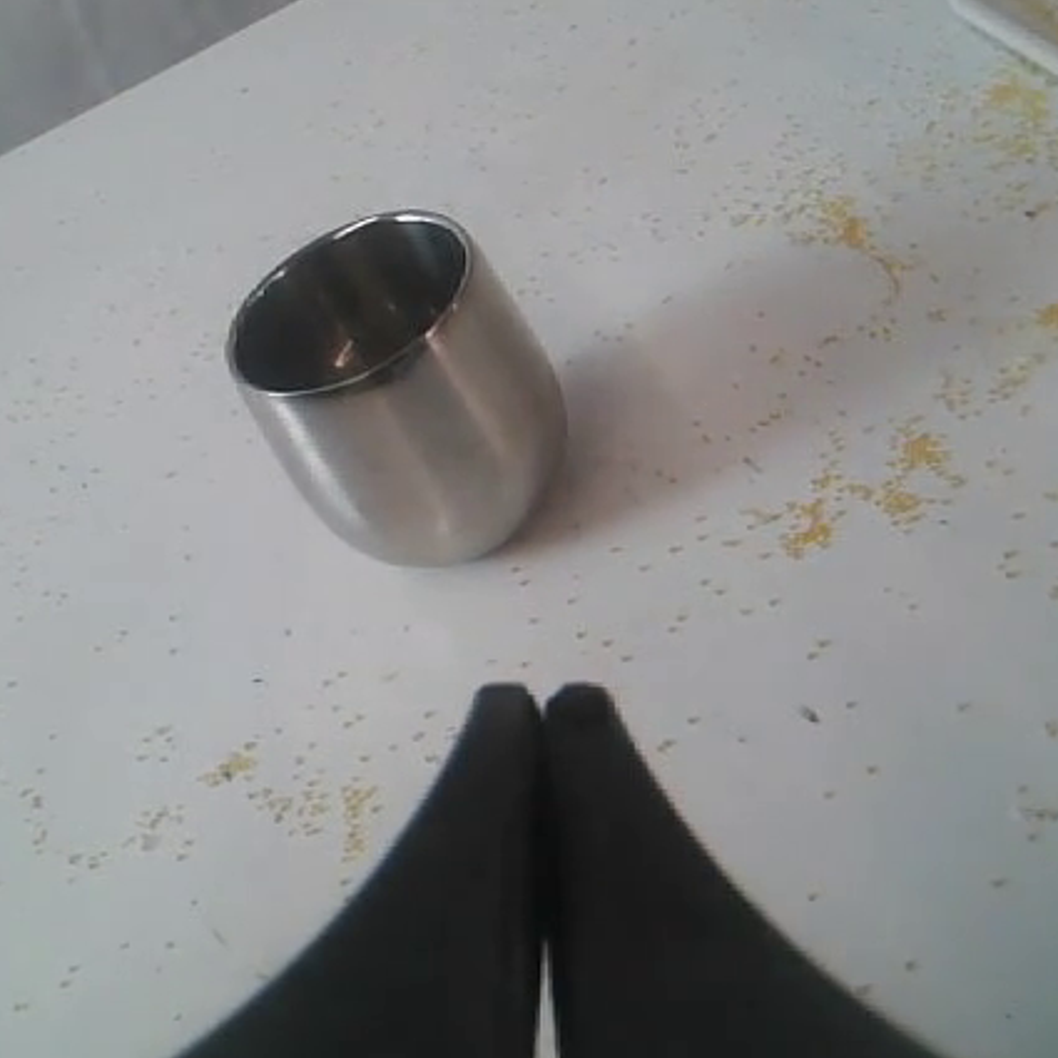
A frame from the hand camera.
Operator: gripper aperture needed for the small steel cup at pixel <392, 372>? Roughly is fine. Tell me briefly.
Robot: I'd put it at 7 centimetres.
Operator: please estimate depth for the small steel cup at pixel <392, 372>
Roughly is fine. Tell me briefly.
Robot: Roughly 28 centimetres from the viewpoint.
